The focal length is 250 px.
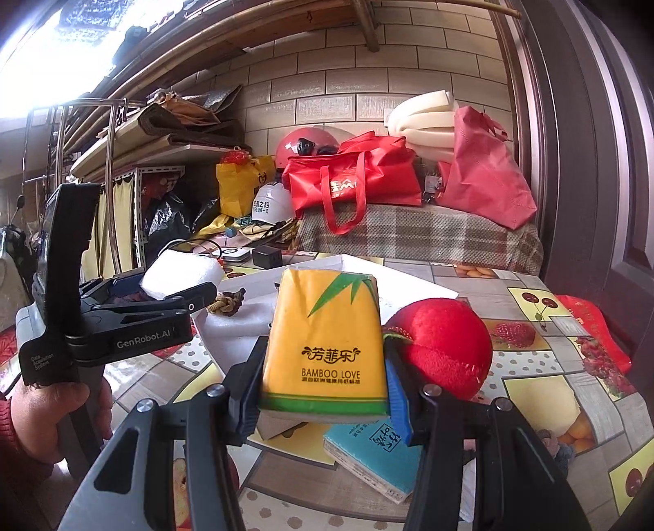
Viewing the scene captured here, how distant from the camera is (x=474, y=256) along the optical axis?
58.8cm

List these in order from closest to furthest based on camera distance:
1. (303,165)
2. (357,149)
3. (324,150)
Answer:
(357,149) < (303,165) < (324,150)

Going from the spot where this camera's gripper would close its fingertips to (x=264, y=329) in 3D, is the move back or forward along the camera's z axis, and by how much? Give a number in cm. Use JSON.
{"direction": "forward", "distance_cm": 16.3}

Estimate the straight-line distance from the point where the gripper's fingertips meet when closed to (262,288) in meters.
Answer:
0.297

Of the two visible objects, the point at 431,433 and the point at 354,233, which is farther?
the point at 354,233

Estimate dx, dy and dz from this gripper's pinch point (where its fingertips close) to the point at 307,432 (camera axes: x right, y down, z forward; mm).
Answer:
(-14, 89, 45)

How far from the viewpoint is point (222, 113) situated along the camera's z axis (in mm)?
987

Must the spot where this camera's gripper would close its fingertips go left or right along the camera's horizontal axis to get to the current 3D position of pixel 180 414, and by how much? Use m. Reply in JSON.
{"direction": "left", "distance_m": 0.049}

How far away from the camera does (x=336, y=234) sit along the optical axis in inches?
29.24

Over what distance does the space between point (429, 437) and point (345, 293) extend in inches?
2.94

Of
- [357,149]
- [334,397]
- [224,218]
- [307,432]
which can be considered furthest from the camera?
[224,218]

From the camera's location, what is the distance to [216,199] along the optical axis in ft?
3.042

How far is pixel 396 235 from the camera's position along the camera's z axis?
2.226 feet

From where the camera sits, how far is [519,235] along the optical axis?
1.661ft

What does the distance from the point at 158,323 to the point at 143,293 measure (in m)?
0.127

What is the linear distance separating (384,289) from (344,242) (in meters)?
0.353

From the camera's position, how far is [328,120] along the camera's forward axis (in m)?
0.936

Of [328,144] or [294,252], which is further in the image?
[328,144]

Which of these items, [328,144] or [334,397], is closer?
[334,397]

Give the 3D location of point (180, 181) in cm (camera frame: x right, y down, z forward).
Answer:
(-69.1, -45.5, 100.6)

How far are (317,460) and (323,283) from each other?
13.6 cm

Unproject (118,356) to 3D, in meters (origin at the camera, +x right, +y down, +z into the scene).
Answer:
(-0.113, 0.044, 0.099)

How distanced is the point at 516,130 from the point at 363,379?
101.0 cm

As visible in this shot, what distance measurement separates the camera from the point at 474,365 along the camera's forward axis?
0.293ft

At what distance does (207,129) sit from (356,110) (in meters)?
0.637

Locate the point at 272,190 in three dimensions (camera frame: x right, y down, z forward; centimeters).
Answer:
(-19.0, -31.5, 87.7)

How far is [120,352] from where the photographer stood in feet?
0.329
